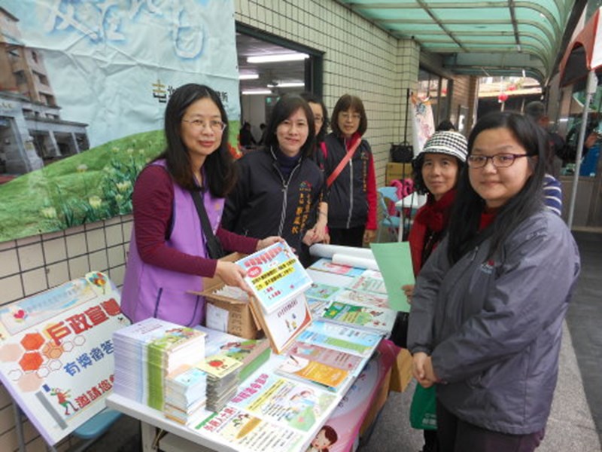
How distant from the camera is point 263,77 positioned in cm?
1152

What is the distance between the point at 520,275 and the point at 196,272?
1.00 meters

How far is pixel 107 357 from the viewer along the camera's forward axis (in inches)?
73.0

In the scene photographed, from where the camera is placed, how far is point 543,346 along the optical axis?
1121mm

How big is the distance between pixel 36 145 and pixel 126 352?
1.06 meters

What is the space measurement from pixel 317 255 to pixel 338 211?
20.7 inches

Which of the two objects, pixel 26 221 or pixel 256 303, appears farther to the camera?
pixel 26 221

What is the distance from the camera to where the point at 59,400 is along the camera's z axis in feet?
5.34

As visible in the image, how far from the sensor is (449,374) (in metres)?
1.17

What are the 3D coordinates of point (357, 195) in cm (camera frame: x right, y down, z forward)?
(42, -23, 307)

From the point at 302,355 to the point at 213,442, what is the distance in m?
0.48

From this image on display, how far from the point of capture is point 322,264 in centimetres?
249

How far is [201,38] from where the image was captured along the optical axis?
97.7 inches

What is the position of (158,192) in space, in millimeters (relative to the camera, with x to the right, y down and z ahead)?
(-489, -115, 1391)

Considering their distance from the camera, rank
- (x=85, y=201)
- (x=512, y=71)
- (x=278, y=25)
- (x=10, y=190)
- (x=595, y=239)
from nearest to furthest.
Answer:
(x=10, y=190)
(x=85, y=201)
(x=278, y=25)
(x=595, y=239)
(x=512, y=71)

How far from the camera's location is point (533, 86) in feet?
68.8

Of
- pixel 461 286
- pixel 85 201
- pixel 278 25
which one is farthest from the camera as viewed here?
pixel 278 25

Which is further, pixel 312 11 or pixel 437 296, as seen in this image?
pixel 312 11

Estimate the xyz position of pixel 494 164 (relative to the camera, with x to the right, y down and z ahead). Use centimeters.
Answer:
(55, -17, 115)

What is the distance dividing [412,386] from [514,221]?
1899 mm

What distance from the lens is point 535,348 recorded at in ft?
3.66

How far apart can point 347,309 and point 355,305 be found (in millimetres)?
60

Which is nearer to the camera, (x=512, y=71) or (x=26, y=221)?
(x=26, y=221)
